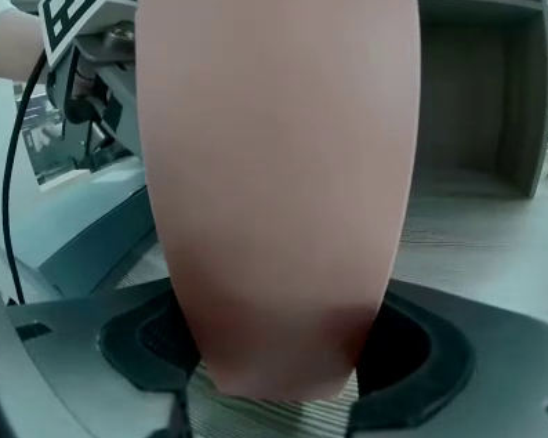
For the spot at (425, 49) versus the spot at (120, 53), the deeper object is the spot at (425, 49).
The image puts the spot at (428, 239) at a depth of 192 mm.
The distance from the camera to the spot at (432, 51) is 231 mm.
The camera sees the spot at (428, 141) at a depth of 325 mm.
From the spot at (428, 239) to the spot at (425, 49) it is 334 mm.
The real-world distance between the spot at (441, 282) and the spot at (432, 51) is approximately 377 mm.
